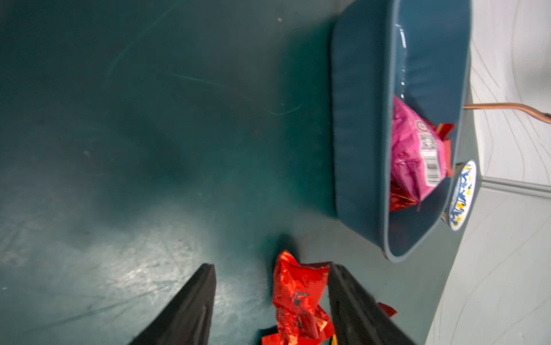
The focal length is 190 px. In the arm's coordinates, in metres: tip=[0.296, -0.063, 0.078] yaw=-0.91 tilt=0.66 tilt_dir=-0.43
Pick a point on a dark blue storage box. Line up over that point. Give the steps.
Dark blue storage box: at (357, 120)
Where the gripper would land: (224, 224)
Error right in the picture ≈ 0.104 m
Error up in the picture ≈ 0.075 m
Picture right, in the arm's axes = (cos(yaw), sin(yaw)) = (cos(-0.91), sin(-0.91)) = (0.614, -0.790)
Picture up, in the arm's axes = (-sin(yaw), cos(yaw)) = (0.790, 0.614)
Move = error right · picture right + error up · picture up = 0.104 · (0.614, -0.790) + 0.075 · (0.790, 0.614) = (0.123, -0.036) m
Target = tip + move = (0.296, -0.063) + (0.123, -0.036) = (0.419, -0.099) m
Length of the move = √(0.123² + (-0.036)²) = 0.128 m
Lined up before the move (within 0.02 m)? 0.128 ≥ 0.02, so no
